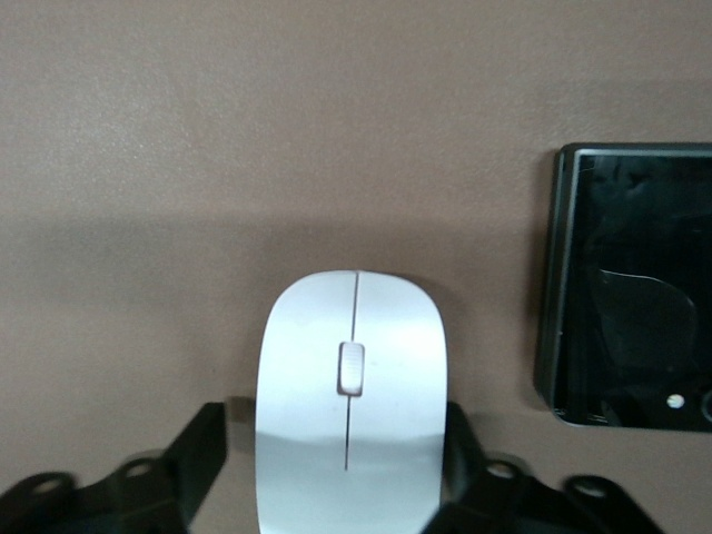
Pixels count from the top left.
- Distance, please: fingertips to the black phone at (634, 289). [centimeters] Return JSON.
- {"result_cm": 11.3}
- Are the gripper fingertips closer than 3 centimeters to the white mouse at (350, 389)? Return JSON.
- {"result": false}
